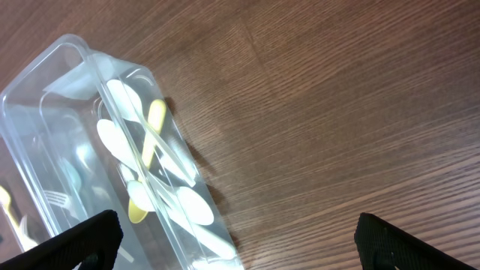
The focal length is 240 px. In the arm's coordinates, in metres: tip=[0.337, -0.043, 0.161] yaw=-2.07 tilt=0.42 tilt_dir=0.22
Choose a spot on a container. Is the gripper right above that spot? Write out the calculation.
Container: at (58, 96)
Spot straight below the gripper: (284, 149)
Offset right in the image: about -0.267 m
Offset up in the image: about 0.056 m
Image right, in the arm's axes = (cos(yaw), sin(yaw)) = (cos(-2.07), sin(-2.07)) = (-0.479, -0.878)
Image up, in the arm's axes = (-sin(yaw), cos(yaw)) = (0.878, -0.479)
Move = offset right * image right + offset up * image up = -0.267 * (-0.479, -0.878) + 0.056 * (0.878, -0.479) = (0.177, 0.208) m
Target = tip + move = (0.337, -0.043) + (0.177, 0.208) = (0.514, 0.165) m
Distance to move = sqrt(0.177^2 + 0.208^2) = 0.273 m
Lined up (within 0.02 m)? 0.273 >= 0.02, so no
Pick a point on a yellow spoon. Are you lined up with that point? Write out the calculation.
Yellow spoon: at (157, 112)
Spot straight below the gripper: (284, 149)
Offset right in the image: about -0.147 m
Offset up in the image: about 0.037 m
Image right, in the arm's axes = (cos(yaw), sin(yaw)) = (cos(-2.07), sin(-2.07)) = (-0.479, -0.878)
Image up, in the arm's axes = (-sin(yaw), cos(yaw)) = (0.878, -0.479)
Move = offset right * image right + offset up * image up = -0.147 * (-0.479, -0.878) + 0.037 * (0.878, -0.479) = (0.103, 0.111) m
Target = tip + move = (0.337, -0.043) + (0.103, 0.111) = (0.440, 0.068) m
Distance to move = sqrt(0.103^2 + 0.111^2) = 0.151 m
Lined up (within 0.02 m)? 0.151 >= 0.02, so no
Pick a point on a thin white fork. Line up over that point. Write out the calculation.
Thin white fork: at (58, 199)
Spot straight below the gripper: (284, 149)
Offset right in the image: about -0.346 m
Offset up in the image: about -0.101 m
Image right, in the arm's axes = (cos(yaw), sin(yaw)) = (cos(-2.07), sin(-2.07)) = (-0.479, -0.878)
Image up, in the arm's axes = (-sin(yaw), cos(yaw)) = (0.878, -0.479)
Move = offset right * image right + offset up * image up = -0.346 * (-0.479, -0.878) + (-0.101) * (0.878, -0.479) = (0.077, 0.352) m
Target = tip + move = (0.337, -0.043) + (0.077, 0.352) = (0.414, 0.309) m
Distance to move = sqrt(0.077^2 + 0.352^2) = 0.360 m
Lined up to begin with (within 0.02 m)? 0.360 >= 0.02, so no
